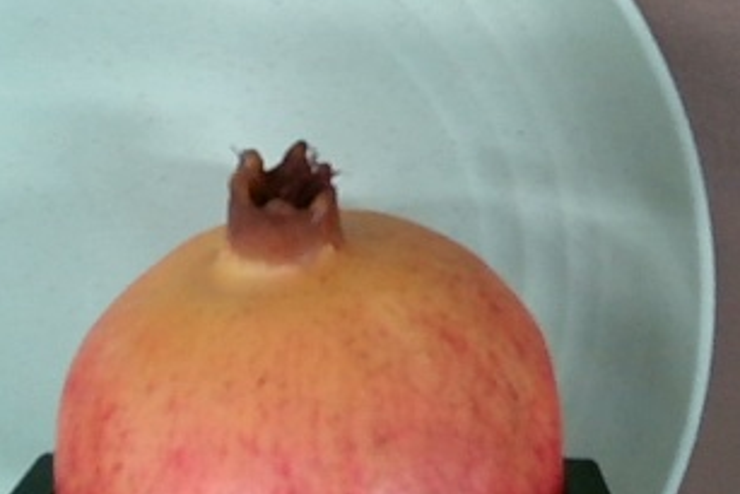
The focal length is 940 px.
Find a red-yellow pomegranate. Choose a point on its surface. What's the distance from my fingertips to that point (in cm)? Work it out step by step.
Where the fingertips would meet: at (325, 492), depth ≈ 16.4 cm
Red-yellow pomegranate: at (309, 451), depth ≈ 10.9 cm
Ahead = object depth − fingertip depth = 10.9 − 16.4 = -5.5 cm
Right of the fingertips ≈ 0.2 cm
Down from the fingertips ≈ -2.5 cm
Distance = √(ahead² + right² + down²) = √((-5.5)² + 0.2² + (-2.5)²) = 6.0 cm
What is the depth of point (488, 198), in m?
0.189
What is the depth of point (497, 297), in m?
0.132
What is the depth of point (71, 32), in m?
0.184
